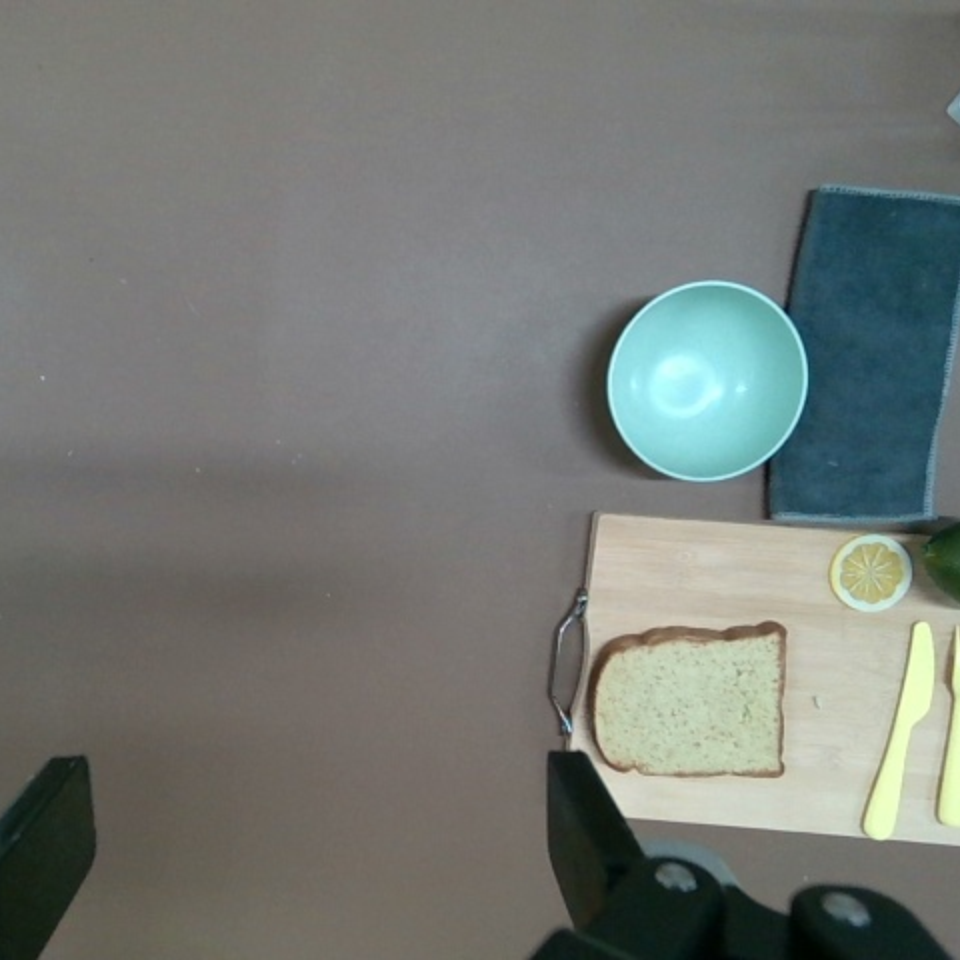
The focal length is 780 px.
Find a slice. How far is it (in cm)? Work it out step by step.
Position in the image: (685, 699)
Edges: (590, 696), (780, 700)
Size in the image = sqrt((780 - 590)**2 + (700 - 696)**2) = 190 px
Actual size ~ 13.7 cm
Depth = focal length * actual size / size in the image = 780 * 13.7 / 190 = 56.2 cm
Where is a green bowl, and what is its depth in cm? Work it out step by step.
Position in the image: (709, 371)
Edges: (609, 381), (807, 381)
Size in the image = 807 - 609 = 198 px
Actual size ~ 12.9 cm
Depth = focal length * actual size / size in the image = 780 * 12.9 / 198 = 50.8 cm
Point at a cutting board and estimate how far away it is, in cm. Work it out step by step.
Position in the image: (713, 575)
Edges: (780, 829), (805, 528)
Size in the image = sqrt((805 - 780)**2 + (829 - 528)**2) = 302 px
Actual size ~ 23.7 cm
Depth = focal length * actual size / size in the image = 780 * 23.7 / 302 = 61.2 cm
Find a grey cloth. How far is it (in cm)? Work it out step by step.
Position in the image: (885, 255)
Edges: (843, 523), (896, 193)
Size in the image = sqrt((896 - 843)**2 + (523 - 193)**2) = 334 px
Actual size ~ 23.7 cm
Depth = focal length * actual size / size in the image = 780 * 23.7 / 334 = 55.3 cm
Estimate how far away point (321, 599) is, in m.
0.593
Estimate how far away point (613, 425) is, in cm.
57.1
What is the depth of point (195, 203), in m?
0.560
